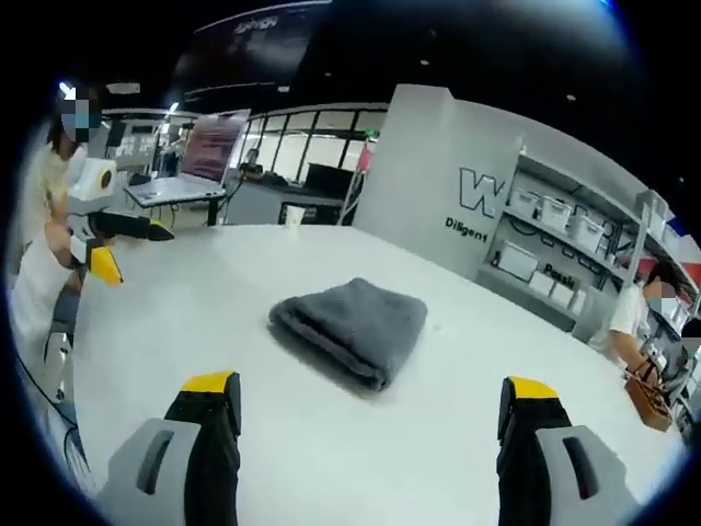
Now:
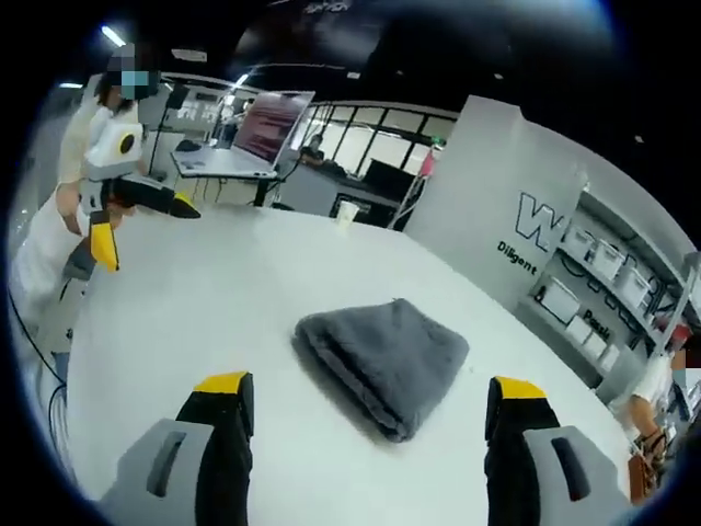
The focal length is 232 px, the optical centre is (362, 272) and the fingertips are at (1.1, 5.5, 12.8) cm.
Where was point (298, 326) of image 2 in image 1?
[271, 313]
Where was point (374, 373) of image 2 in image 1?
[344, 334]
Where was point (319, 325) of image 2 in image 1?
[289, 305]
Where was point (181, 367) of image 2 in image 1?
[172, 368]
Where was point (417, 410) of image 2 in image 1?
[390, 358]
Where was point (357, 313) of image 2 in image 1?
[321, 294]
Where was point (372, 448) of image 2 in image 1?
[358, 400]
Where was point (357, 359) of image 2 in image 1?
[327, 325]
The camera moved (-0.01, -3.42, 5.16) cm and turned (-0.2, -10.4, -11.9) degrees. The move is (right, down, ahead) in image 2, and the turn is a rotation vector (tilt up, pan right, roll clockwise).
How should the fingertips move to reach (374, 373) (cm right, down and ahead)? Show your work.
Match in image 1: (344, 334)
Lens distortion: too large to triangulate
Depth by eye: about 22.8 cm
Right of the camera: about 1.2 cm
Down from the camera: about 10.6 cm
Offset = (right, down, depth) - fingertips = (1.2, 10.6, 22.8) - (1.1, 5.5, 12.8) = (0.1, 5.1, 10.0) cm
Between the fingers? no
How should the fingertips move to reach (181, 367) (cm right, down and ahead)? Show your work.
Match in image 1: (172, 368)
Lens distortion: too large to triangulate
Depth by eye: about 17.7 cm
Right of the camera: about -19.5 cm
Down from the camera: about 10.2 cm
Offset = (right, down, depth) - fingertips = (-19.5, 10.2, 17.7) - (1.1, 5.5, 12.8) = (-20.6, 4.7, 4.9) cm
Between the fingers? no
